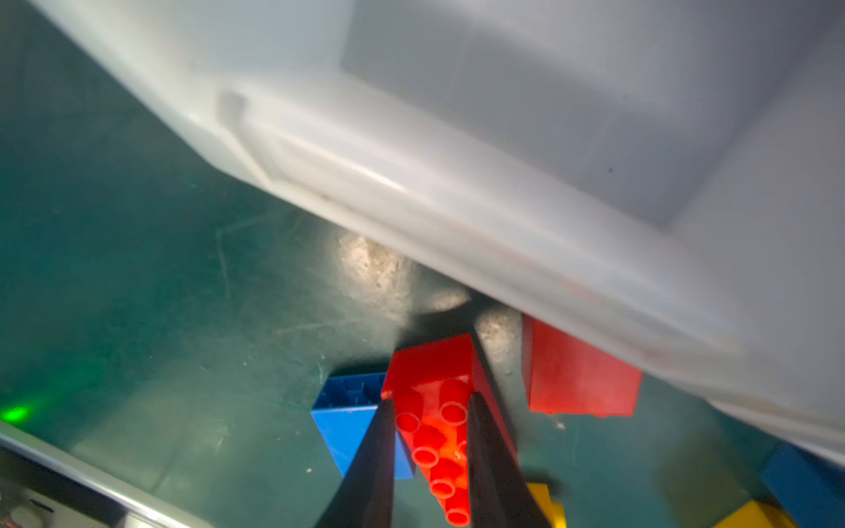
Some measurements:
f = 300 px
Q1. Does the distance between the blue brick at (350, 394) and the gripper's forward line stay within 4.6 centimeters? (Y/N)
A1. Y

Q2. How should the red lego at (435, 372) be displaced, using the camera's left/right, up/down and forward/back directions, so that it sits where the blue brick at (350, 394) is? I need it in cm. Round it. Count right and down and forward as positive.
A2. -3, +2, +2

